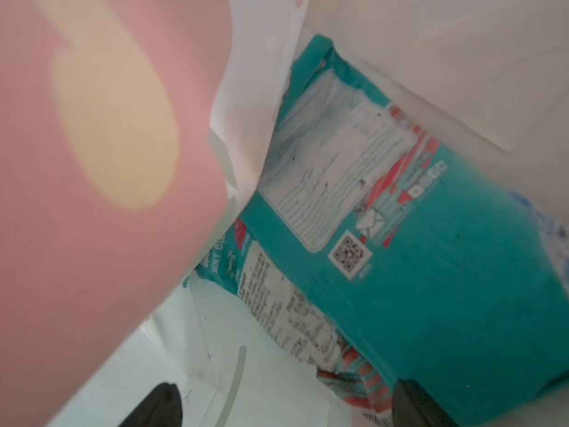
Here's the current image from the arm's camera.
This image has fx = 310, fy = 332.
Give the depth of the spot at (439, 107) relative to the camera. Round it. 0.14 m from the camera.
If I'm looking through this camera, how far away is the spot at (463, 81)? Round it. That's 0.13 m.
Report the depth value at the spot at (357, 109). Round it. It's 0.12 m away.
